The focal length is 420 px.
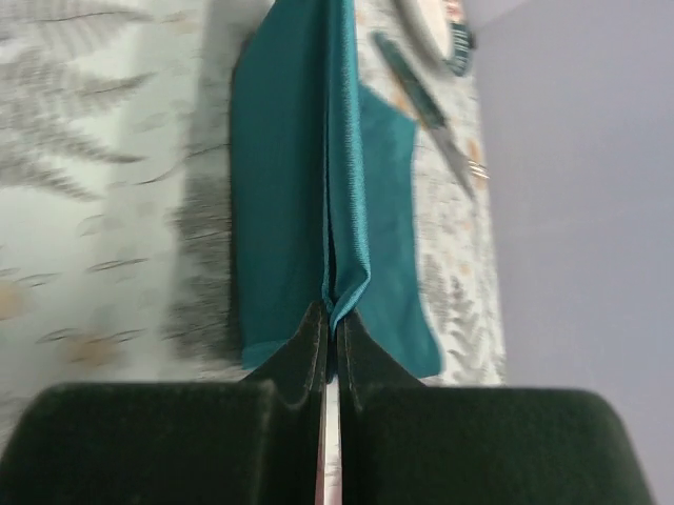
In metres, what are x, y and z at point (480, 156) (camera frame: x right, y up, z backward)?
(0.204, 0.144, -0.588)

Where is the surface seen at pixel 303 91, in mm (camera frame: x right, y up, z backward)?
(-15, 74, -183)

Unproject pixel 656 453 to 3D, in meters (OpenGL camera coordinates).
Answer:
(0.315, -0.195, -0.405)

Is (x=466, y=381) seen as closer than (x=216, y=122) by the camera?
No

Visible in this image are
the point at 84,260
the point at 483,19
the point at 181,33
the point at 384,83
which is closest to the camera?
the point at 84,260

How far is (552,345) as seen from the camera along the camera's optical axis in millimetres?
488

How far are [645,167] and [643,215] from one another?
0.058 m

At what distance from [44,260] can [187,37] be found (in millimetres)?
136

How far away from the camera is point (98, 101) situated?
16.9 centimetres

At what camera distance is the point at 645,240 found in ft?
1.493

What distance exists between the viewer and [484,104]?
2.072 feet

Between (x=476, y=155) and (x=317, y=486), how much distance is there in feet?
1.863

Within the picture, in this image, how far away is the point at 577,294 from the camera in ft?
1.594

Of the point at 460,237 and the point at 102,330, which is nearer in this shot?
the point at 102,330

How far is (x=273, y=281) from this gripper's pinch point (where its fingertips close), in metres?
0.043

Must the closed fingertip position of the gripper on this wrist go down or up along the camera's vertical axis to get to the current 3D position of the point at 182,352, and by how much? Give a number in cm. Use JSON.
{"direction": "down", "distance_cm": 2.2}

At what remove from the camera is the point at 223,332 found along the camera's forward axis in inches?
7.74

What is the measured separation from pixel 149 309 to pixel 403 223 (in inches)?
9.12

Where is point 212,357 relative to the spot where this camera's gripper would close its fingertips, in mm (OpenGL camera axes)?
(-56, -27, -40)

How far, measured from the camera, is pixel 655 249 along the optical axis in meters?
0.447

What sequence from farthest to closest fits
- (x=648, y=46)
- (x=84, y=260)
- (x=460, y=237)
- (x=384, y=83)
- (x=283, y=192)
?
(x=648, y=46) → (x=460, y=237) → (x=384, y=83) → (x=283, y=192) → (x=84, y=260)

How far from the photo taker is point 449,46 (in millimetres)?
525

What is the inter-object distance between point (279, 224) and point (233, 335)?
0.060m

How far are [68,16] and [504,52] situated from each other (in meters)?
0.635

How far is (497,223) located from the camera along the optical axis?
1.871ft

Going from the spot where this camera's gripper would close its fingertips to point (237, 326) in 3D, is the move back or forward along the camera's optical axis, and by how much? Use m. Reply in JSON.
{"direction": "forward", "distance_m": 0.054}

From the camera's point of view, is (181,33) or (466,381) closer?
(181,33)
